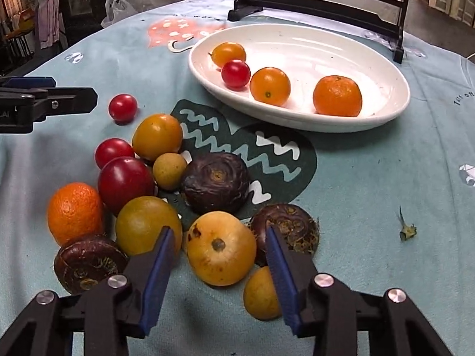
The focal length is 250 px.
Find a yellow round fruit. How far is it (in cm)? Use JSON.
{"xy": [221, 248], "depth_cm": 11.8}
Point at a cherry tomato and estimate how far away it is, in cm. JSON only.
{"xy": [235, 73], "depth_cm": 24.0}
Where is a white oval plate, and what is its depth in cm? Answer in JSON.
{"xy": [310, 54], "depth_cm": 32.3}
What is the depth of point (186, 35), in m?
0.39
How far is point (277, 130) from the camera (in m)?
0.22
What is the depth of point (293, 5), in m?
0.44
